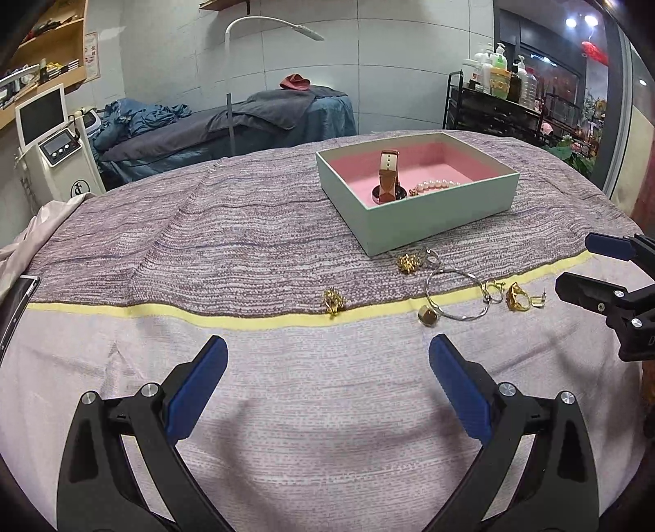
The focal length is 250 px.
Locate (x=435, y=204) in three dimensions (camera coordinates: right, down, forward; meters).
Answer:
(0.093, -0.051, 0.197)

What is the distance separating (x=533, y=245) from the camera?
0.189 metres

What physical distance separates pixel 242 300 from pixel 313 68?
1484mm

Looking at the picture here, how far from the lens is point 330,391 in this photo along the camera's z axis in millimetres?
130

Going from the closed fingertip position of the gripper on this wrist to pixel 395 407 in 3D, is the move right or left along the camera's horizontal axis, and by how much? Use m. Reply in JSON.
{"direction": "right", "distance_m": 0.037}

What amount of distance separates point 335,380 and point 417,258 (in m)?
0.123

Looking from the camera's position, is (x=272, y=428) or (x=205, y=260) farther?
(x=205, y=260)

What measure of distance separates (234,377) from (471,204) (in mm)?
247

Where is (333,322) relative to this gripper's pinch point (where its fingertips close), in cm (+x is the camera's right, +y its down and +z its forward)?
(0.5, 0.5, 3.9)

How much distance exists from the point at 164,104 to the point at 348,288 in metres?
2.342

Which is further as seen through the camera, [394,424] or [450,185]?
[450,185]

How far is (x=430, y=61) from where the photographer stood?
903mm

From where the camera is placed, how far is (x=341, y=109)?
3.011ft

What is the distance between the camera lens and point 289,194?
1.012 feet

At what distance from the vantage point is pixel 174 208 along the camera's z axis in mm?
310

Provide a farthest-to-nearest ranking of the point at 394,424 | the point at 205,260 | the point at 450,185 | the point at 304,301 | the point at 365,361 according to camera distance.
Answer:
the point at 450,185, the point at 205,260, the point at 304,301, the point at 365,361, the point at 394,424

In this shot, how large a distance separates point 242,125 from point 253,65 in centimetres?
90.7

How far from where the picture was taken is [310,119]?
2.587 ft

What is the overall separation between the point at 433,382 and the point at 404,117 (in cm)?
142.6

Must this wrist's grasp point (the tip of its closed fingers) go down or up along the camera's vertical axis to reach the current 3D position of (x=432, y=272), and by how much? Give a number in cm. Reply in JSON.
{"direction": "up", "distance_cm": 2.8}

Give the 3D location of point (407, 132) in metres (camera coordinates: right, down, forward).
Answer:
(0.169, -0.276, 0.456)

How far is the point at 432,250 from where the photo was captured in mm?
210

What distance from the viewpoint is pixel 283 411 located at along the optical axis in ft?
0.386

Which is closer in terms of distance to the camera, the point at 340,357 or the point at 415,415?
the point at 415,415

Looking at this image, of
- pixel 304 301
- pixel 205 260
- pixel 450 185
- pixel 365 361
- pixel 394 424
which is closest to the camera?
pixel 394 424

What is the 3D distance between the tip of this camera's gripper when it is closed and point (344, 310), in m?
0.049

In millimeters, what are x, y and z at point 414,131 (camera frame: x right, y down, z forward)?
(184, -277, 452)
